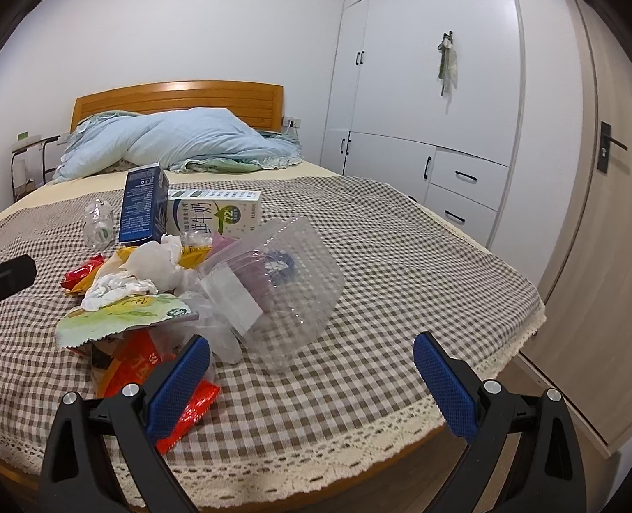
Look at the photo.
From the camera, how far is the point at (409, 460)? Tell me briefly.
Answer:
Roughly 18.3 in from the viewpoint.
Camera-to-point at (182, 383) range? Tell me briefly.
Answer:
The camera is 3.1 in from the point at (182, 383).
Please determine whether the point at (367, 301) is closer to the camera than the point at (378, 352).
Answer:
nope
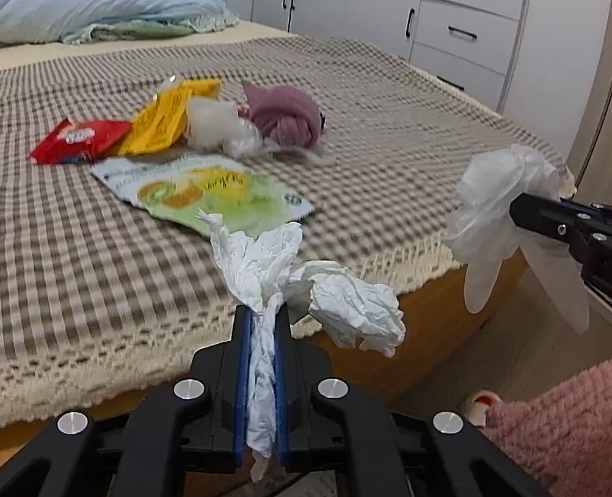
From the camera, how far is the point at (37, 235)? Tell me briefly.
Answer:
Roughly 8.3 in from the viewpoint.
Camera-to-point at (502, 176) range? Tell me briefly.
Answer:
The camera is 7.1 in from the point at (502, 176).
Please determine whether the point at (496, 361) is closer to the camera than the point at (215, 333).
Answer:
nope
